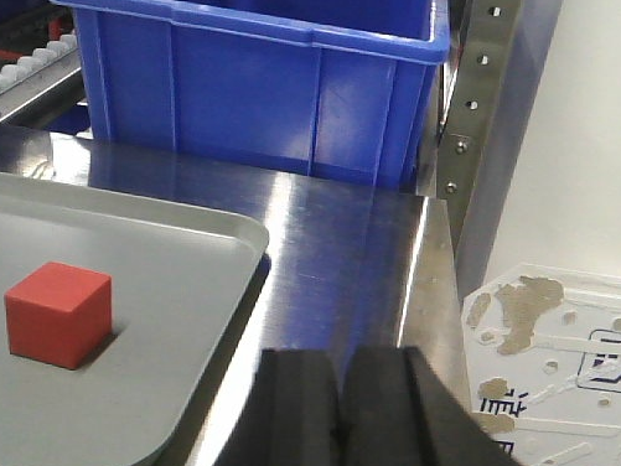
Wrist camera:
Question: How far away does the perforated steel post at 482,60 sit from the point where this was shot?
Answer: I'd estimate 630mm.

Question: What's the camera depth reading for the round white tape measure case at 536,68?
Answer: I can't tell, because I don't see any round white tape measure case.

